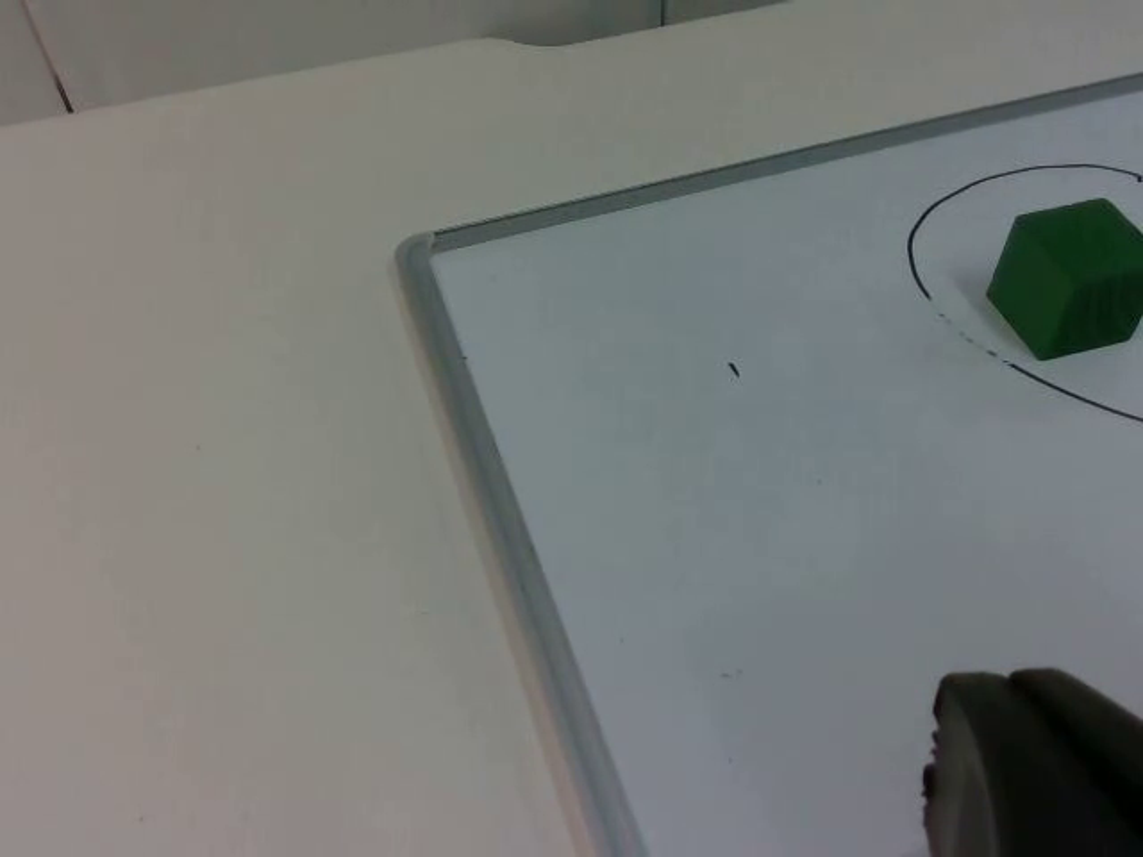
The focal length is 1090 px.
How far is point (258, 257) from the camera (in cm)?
58.8
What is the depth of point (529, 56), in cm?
71.9
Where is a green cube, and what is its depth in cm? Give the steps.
Position in the image: (1068, 281)
Endpoints: (1052, 207), (1083, 352)
Size in pixels = √((1083 − 1052)² + (352 − 207)²) = 148 px
Actual size ≈ 6.9 cm
Depth = focal length × actual size ÷ size in pixels = 1090 × 6.9 ÷ 148 = 50.8 cm
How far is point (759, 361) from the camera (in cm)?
52.5
